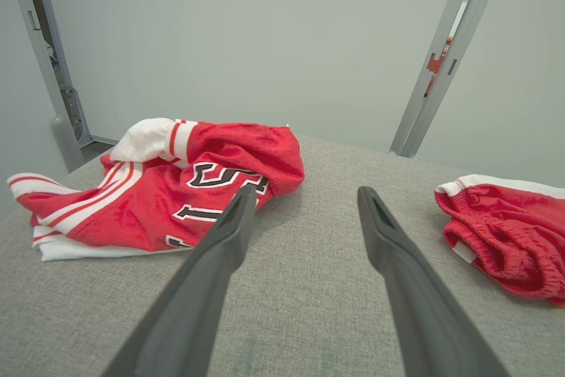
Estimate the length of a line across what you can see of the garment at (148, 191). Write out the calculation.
Real size: about 21.9 cm
Edge pixels: (33, 240), (290, 131)
Size in the image = sqrt((290 - 33)^2 + (240 - 131)^2) = 279 px
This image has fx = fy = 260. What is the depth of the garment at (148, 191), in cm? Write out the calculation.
Distance from the camera = focal length * real size / size in the image = 260 * 21.9 / 279 = 20.4 cm
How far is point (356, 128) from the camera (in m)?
0.699
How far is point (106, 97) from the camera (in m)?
0.754
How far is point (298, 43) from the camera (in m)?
0.606
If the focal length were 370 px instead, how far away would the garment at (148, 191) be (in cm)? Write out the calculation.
Distance from the camera = focal length * real size / size in the image = 370 * 21.9 / 279 = 29.0 cm
